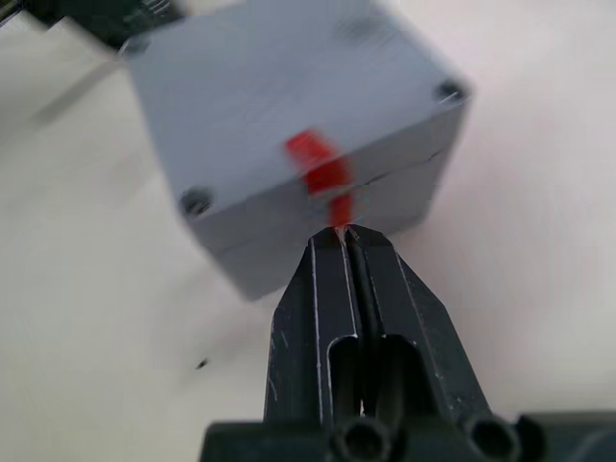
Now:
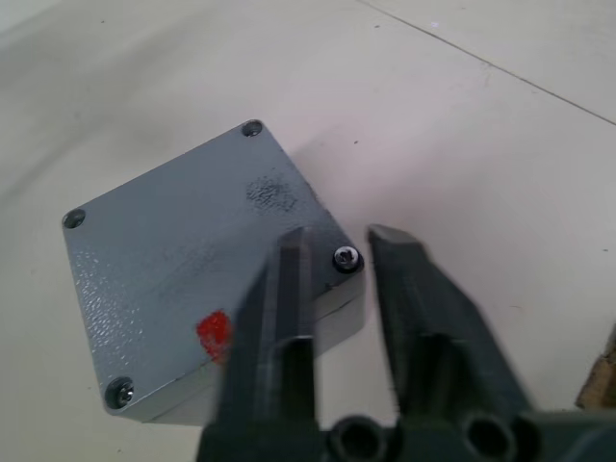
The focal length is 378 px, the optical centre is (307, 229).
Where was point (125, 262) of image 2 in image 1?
[200, 73]
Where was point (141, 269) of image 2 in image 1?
[220, 79]
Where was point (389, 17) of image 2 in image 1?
out of view
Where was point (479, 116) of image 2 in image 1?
[554, 21]
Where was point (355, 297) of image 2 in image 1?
[450, 137]
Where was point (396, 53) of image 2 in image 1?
out of view
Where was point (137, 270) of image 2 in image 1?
[214, 80]
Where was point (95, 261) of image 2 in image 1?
[163, 74]
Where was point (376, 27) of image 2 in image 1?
out of view
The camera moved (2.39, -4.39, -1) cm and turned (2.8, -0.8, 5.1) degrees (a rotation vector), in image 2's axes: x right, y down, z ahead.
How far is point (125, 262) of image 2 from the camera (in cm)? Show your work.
Same point in image 1: (200, 73)
Lens distortion: small
With the camera's turn undone = (200, 73) rotated by (-2.8, 0.8, -5.1) degrees = (195, 104)
Disparity in y = 104 - 262 = -158 px
Pixels from centre = 104 - 229 = -125 px
Depth = (focal length × move down - pixels from centre × move ahead) / disparity = (378 × (-4.39) - (-125) × (-1)) / (-158) = (-1659.42 - 125) / (-158) = -1784.42 / (-158) = 11.3 cm
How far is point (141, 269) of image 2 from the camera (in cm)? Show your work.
Same point in image 1: (220, 79)
Lens distortion: small
With the camera's turn undone = (220, 79) rotated by (-2.8, 0.8, -5.1) degrees = (215, 108)
Disparity in y = 108 - 269 = -161 px
Pixels from centre = 108 - 229 = -121 px
Depth = (focal length × move down - pixels from centre × move ahead) / disparity = (378 × (-4.39) - (-121) × (-1)) / (-161) = (-1659.42 - 121) / (-161) = -1780.42 / (-161) = 11.1 cm
